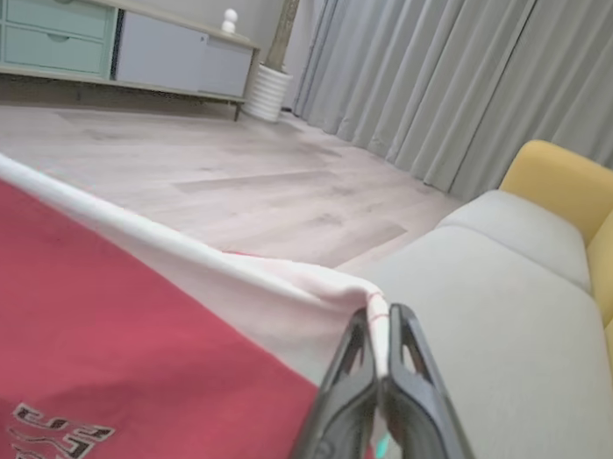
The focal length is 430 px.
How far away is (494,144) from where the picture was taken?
319.4 cm

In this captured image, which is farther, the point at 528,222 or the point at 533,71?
the point at 533,71

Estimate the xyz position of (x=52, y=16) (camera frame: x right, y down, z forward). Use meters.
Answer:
(-0.988, -0.831, 1.954)

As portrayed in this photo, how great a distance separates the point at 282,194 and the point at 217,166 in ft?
1.09

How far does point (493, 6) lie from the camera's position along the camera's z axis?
3055 mm

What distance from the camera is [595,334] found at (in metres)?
0.90

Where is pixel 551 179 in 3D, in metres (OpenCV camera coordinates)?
(1.347, -0.290, 2.261)

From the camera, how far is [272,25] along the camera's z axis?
10.934 ft

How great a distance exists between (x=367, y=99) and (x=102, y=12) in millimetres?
2105

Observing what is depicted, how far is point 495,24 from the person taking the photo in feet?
10.05

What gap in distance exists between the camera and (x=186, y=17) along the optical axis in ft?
9.12

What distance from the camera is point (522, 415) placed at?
0.52 m

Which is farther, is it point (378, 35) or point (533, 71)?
point (378, 35)

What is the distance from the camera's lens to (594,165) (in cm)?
221.7

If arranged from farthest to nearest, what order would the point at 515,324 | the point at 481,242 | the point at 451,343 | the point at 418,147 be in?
the point at 418,147 > the point at 481,242 > the point at 515,324 > the point at 451,343

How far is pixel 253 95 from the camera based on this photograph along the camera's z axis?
3.23 m

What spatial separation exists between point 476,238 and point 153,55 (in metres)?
1.89

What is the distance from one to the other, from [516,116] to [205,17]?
7.128 feet

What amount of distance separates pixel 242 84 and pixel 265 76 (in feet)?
0.92

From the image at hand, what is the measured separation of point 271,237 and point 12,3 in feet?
4.21

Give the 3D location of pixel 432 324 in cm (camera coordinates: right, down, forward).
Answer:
(20.2, 15.2, 66.4)

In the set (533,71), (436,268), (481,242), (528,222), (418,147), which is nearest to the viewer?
(436,268)
